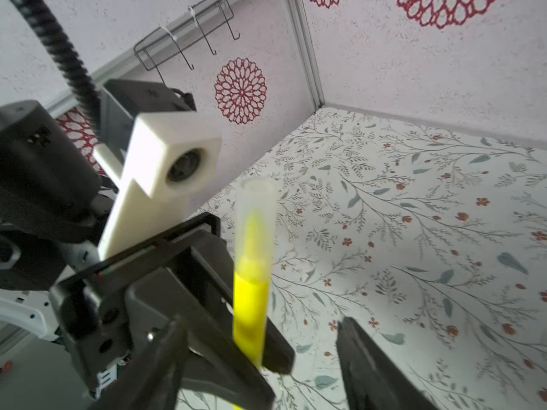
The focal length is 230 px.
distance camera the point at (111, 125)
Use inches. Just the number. 3.7
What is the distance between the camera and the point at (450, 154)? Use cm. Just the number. 46.3
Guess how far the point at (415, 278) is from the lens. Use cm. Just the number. 34.7
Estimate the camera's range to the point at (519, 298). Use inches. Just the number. 11.5
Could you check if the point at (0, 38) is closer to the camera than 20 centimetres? no
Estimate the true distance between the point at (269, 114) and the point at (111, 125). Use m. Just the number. 0.718
